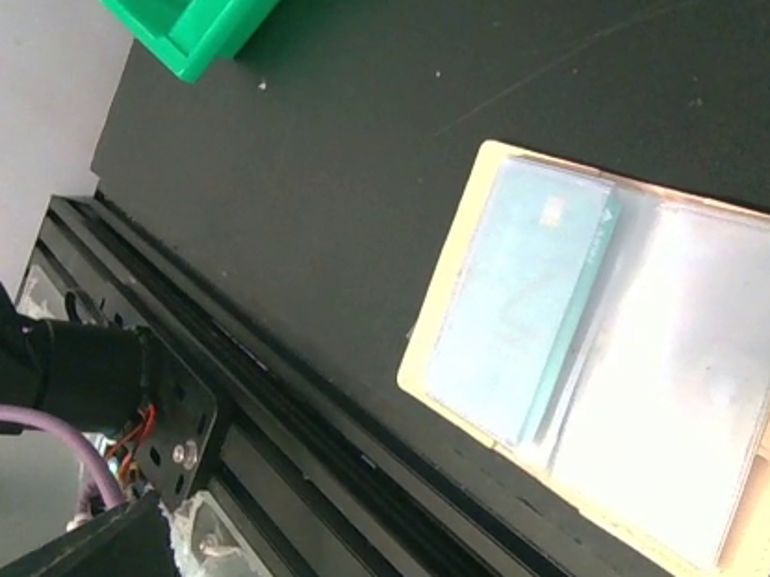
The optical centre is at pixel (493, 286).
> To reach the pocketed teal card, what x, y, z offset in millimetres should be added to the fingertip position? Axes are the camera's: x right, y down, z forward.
(9, -34, 159)
